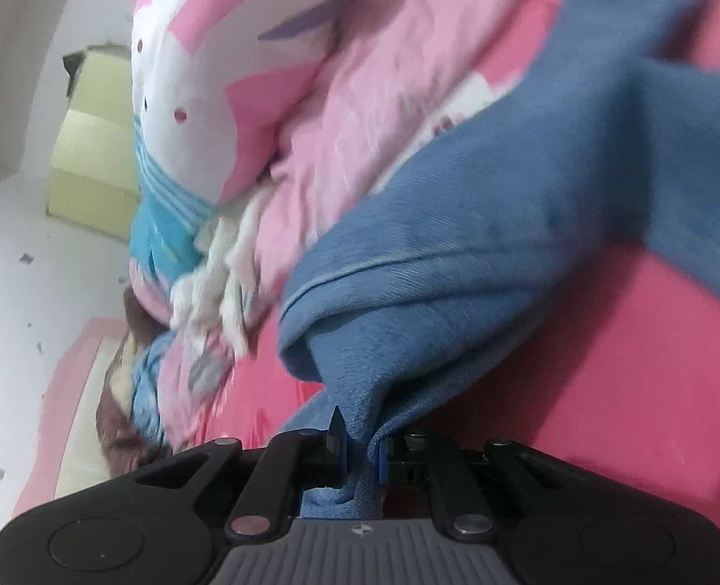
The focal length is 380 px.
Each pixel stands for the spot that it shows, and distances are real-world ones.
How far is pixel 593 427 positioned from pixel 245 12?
0.513 metres

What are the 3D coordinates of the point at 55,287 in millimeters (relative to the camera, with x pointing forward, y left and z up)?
(1456, 1512, 62)

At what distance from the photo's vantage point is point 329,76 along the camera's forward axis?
0.435 m

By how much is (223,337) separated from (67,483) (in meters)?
0.882

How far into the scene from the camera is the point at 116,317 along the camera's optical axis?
5.089 ft

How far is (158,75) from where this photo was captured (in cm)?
41.4

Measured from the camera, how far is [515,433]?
0.468 ft

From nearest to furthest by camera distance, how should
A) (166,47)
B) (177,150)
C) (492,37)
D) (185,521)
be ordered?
(185,521)
(492,37)
(166,47)
(177,150)

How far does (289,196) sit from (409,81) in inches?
8.76

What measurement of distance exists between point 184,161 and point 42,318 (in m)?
1.437

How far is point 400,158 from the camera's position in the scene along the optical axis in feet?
1.112

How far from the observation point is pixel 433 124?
0.309 m

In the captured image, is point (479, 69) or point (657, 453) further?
point (479, 69)

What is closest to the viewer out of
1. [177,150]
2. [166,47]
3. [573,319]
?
[573,319]

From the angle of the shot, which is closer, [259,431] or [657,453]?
[657,453]

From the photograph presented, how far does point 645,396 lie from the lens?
0.343ft

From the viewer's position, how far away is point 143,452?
2.871 feet

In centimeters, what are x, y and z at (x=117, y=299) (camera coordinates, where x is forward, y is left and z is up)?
(165.6, 122.4, -1.3)

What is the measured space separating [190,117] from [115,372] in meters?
1.012

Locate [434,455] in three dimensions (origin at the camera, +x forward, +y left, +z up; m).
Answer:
(0.083, -0.018, -0.038)

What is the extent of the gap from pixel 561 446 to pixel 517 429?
2.1 centimetres

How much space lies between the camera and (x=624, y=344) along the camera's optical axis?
12.0 cm
